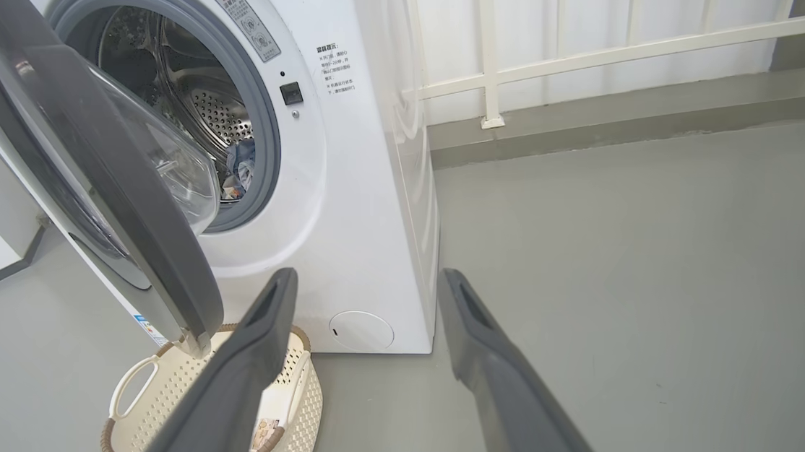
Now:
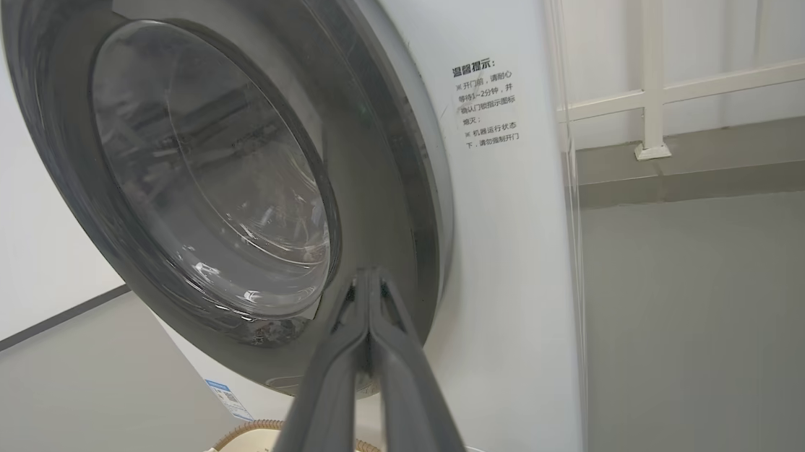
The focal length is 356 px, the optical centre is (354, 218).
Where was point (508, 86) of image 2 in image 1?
[346, 59]
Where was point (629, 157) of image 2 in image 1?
[476, 127]
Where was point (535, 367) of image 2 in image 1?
[382, 235]
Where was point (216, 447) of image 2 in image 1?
[157, 354]
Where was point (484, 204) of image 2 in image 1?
[341, 129]
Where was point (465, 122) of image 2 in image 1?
[326, 78]
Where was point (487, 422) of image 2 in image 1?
[361, 286]
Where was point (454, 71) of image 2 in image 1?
[318, 49]
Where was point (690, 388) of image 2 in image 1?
[500, 273]
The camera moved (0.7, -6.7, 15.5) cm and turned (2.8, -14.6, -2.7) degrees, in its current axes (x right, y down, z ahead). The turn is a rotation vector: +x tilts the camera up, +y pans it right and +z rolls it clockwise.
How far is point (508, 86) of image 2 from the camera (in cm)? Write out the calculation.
In image 1: (346, 59)
Lens distortion: small
With the camera's turn undone = (346, 59) rotated by (-2.8, 14.6, 2.7) degrees = (445, 77)
Shift in x = 445 - 508 = -63 px
Pixels from centre = 445 - 354 = 91 px
Depth = (focal length × move right - pixels from centre × move ahead) / shift = (356 × 0.7 - 91 × 15.5) / (-63) = (249.2 - 1410.5) / (-63) = -1161.3 / (-63) = 18.4 cm
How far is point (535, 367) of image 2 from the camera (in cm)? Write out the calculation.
In image 1: (382, 235)
Lens distortion: small
With the camera's turn undone = (382, 235) rotated by (-2.8, 14.6, 2.7) degrees = (476, 258)
Shift in y = 258 - 367 = -109 px
Pixels from centre = 258 - 218 = 40 px
Depth = (focal length × move down - pixels from centre × move ahead) / shift = (356 × (-6.7) - 40 × 15.5) / (-109) = (-2385.2 - 620) / (-109) = -3005.2 / (-109) = 27.6 cm
